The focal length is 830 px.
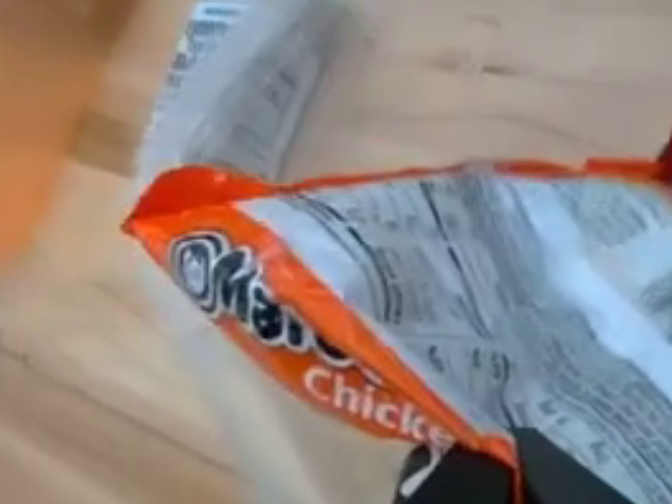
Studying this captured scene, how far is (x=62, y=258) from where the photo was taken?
0.41 metres

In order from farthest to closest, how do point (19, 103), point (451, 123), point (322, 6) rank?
point (19, 103), point (322, 6), point (451, 123)

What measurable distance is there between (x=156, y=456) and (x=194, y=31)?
172mm

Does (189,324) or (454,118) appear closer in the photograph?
(454,118)

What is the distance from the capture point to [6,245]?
0.43 metres

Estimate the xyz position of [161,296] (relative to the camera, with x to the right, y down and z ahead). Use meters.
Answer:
(-0.075, 0.020, 0.370)

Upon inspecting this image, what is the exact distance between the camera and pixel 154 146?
0.34 meters

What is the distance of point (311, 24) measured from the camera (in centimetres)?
35.0

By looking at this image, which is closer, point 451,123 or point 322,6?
point 451,123

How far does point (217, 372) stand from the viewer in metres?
0.34

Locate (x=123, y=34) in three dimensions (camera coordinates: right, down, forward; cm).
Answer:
(-10.6, -11.0, 44.6)

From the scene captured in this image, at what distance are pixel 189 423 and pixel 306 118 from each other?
13.5cm

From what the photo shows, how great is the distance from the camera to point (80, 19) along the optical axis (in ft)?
1.39

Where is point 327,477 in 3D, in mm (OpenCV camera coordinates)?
(-3, 81, 295)

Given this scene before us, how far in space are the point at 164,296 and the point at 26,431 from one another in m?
0.09

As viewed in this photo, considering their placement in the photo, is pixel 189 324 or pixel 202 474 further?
pixel 189 324

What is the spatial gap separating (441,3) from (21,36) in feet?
0.64

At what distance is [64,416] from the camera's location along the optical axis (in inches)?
14.79

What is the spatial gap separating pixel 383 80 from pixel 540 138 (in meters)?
0.08

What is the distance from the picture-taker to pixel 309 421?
1.008ft

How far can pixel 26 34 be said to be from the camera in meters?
0.41

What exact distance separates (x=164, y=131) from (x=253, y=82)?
4.0 centimetres

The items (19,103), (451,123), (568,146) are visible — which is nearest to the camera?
(568,146)
